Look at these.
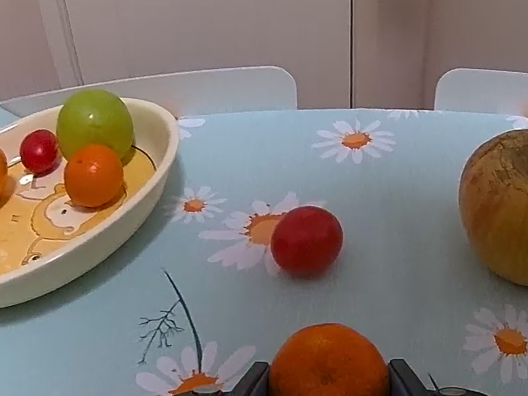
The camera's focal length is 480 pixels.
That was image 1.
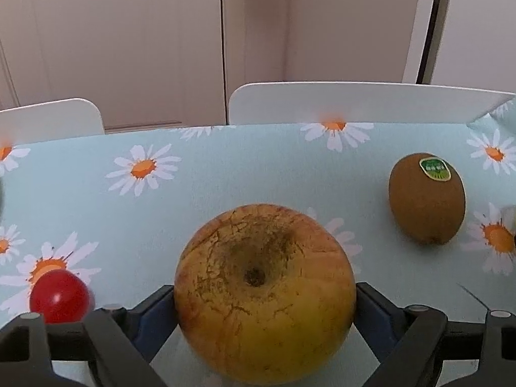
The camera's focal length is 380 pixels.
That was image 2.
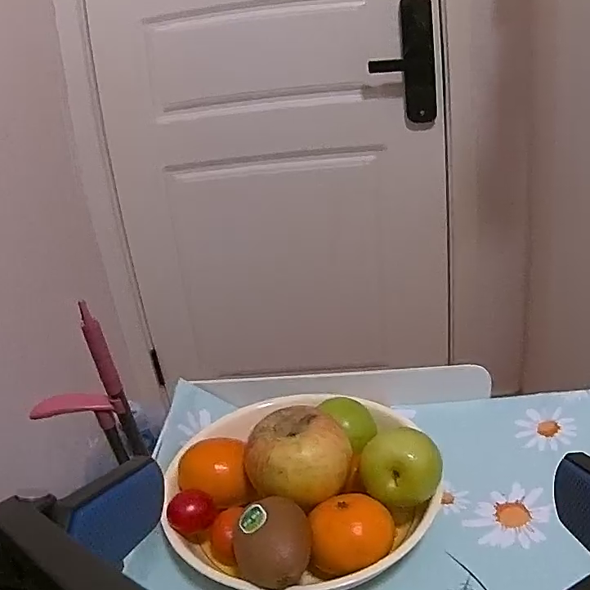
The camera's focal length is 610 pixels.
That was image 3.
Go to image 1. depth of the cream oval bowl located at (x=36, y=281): 7.2 inches.
